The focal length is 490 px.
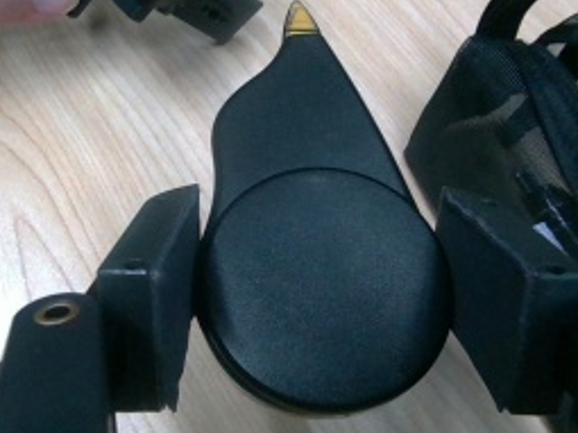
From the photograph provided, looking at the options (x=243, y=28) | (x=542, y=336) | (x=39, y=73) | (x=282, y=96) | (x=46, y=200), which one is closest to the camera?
(x=542, y=336)

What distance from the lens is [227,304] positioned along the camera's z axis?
8.7cm

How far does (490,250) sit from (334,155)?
1.56 inches

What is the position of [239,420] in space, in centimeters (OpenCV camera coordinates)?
(-1.5, 6.2, 15.1)

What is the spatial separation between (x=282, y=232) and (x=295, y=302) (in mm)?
13

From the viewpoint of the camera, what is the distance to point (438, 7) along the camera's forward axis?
250 millimetres

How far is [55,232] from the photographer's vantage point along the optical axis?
0.554ft

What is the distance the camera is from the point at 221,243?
9.1cm

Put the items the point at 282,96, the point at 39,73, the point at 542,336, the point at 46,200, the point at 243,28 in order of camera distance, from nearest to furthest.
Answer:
the point at 542,336
the point at 282,96
the point at 46,200
the point at 39,73
the point at 243,28

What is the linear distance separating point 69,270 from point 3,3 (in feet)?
0.318

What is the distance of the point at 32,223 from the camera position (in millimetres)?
169

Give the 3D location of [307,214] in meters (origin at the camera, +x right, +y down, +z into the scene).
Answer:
(0.003, 0.000, 0.094)

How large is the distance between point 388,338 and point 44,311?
0.180 ft

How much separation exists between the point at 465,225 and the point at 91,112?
15.8cm

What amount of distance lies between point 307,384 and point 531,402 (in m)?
0.034

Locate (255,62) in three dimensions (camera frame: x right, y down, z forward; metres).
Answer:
(-0.015, -0.069, 0.217)

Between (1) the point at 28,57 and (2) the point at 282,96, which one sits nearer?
(2) the point at 282,96

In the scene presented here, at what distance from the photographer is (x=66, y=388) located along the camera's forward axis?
54mm

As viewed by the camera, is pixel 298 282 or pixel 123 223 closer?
pixel 298 282

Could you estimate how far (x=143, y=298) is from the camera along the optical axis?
7.0 centimetres

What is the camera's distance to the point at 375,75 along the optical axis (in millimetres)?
222

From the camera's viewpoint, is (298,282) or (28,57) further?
(28,57)

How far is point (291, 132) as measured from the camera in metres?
0.113
